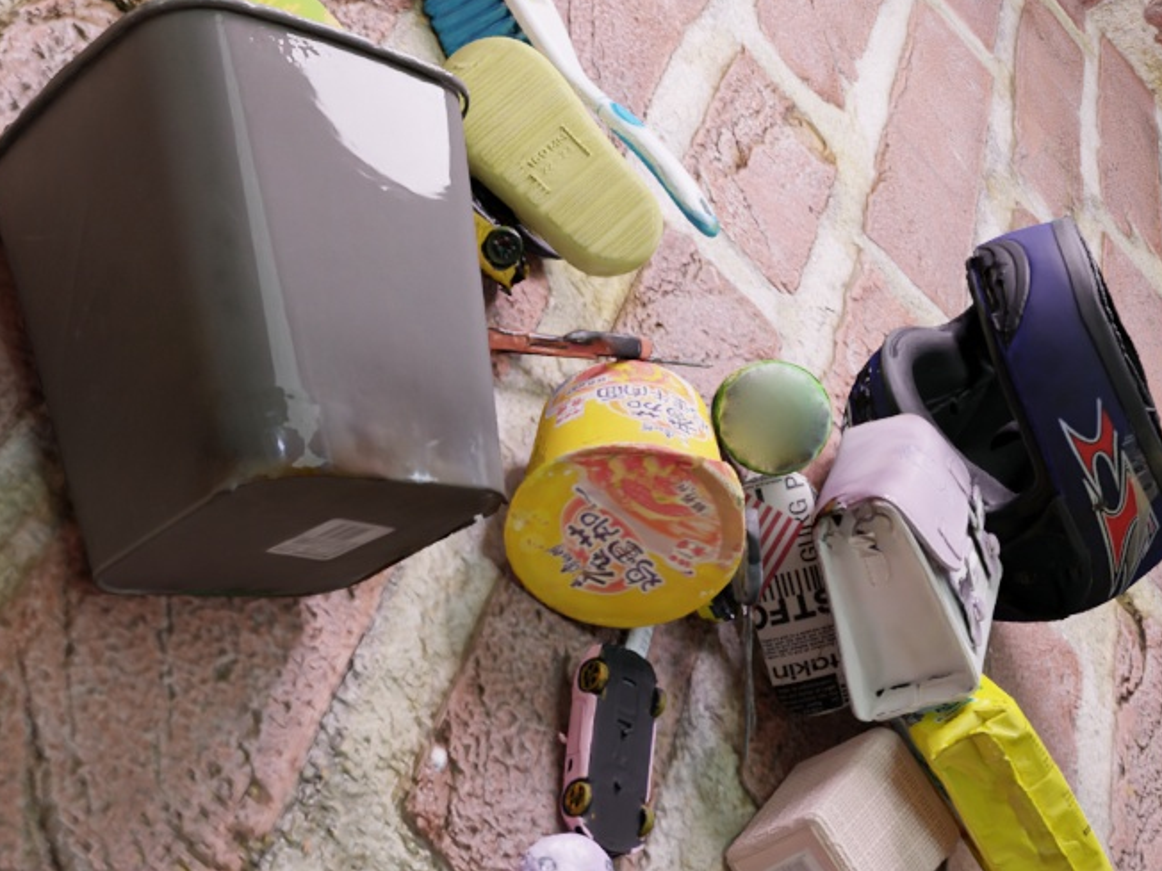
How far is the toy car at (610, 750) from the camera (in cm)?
91.6
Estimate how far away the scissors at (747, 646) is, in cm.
100.2
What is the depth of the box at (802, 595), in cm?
109.3
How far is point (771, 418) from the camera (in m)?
1.055
